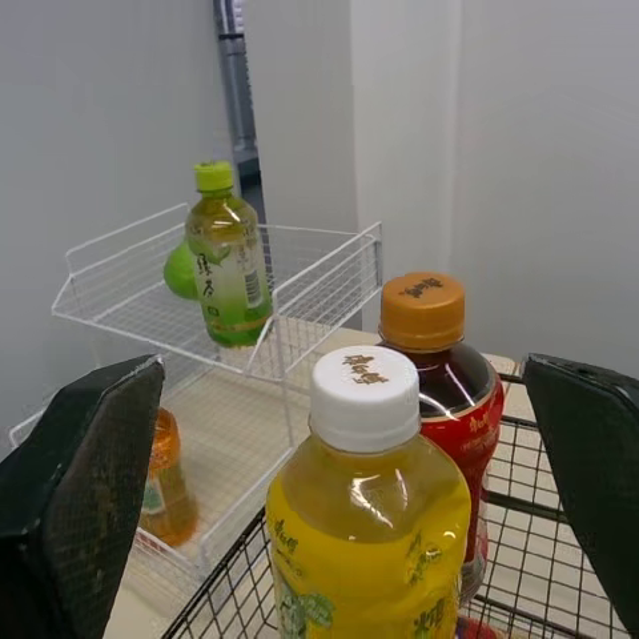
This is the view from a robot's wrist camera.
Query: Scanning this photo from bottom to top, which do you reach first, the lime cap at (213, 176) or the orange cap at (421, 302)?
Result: the orange cap
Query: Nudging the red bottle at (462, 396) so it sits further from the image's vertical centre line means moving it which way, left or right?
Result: right
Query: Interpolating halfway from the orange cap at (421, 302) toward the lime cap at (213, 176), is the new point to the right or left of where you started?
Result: left
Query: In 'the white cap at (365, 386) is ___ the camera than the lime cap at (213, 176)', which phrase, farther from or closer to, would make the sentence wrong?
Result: farther from
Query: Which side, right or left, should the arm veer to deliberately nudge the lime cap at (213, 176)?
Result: left
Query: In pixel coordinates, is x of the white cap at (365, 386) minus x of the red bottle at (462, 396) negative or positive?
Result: negative
